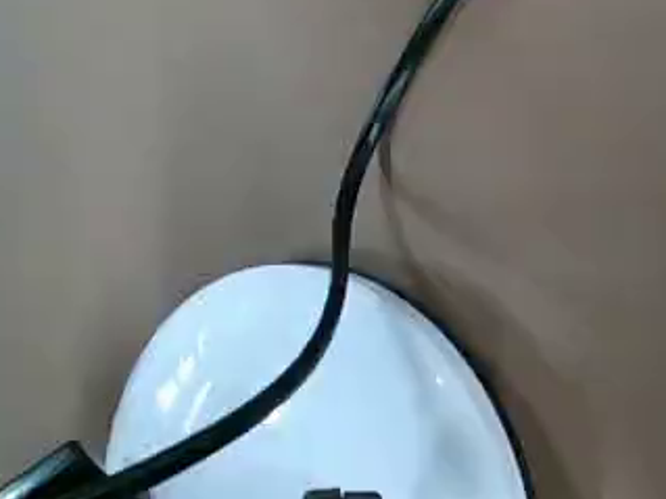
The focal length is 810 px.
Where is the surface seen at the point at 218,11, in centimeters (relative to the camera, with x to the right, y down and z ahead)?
(-3.4, -7.2, 24.7)

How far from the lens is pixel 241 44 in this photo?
242mm

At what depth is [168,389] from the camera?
23.6 centimetres

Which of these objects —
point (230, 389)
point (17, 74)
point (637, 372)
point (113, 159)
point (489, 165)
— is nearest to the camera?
point (637, 372)

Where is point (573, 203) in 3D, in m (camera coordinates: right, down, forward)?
(0.057, -0.011, 0.188)

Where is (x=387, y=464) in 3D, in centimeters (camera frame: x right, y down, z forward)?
(1.4, 5.3, 19.9)

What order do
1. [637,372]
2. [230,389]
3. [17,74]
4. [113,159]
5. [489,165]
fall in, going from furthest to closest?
1. [17,74]
2. [113,159]
3. [230,389]
4. [489,165]
5. [637,372]

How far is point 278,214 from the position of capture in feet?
0.762

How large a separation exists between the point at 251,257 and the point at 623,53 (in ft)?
0.380

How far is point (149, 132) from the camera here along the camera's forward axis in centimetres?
26.0

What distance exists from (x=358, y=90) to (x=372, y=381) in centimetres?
7.8

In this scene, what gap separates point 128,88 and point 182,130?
28 millimetres

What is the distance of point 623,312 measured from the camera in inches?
7.12

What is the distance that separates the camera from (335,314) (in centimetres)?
20.7

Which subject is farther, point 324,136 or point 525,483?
point 324,136

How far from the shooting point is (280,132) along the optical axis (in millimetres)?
233

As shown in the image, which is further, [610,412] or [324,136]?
[324,136]

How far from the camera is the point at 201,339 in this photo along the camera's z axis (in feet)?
0.758

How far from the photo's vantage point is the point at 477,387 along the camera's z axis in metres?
0.190

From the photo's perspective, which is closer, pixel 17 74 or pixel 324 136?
pixel 324 136

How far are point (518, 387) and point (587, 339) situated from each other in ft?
0.068

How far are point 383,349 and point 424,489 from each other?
35mm

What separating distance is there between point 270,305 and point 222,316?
16 mm
